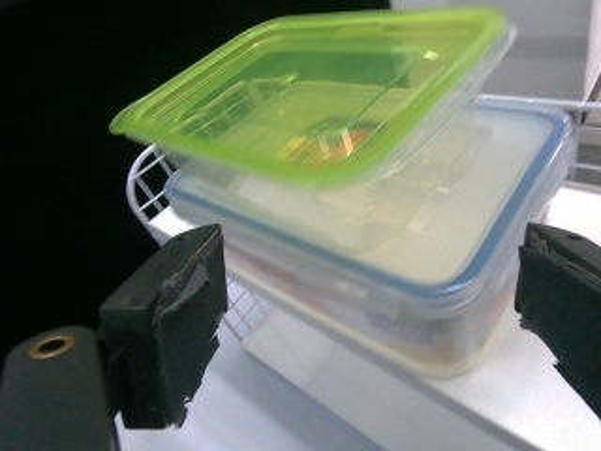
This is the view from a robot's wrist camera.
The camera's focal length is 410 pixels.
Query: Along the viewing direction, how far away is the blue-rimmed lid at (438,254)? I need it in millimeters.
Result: 145 mm
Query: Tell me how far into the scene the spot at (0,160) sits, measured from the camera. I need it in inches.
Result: 40.0 in
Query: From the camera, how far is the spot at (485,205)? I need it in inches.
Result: 6.0 in
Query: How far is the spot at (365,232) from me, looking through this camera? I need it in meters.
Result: 0.166 m
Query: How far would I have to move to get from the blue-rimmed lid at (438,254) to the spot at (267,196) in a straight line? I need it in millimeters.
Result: 93 mm
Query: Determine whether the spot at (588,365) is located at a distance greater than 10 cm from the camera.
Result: no
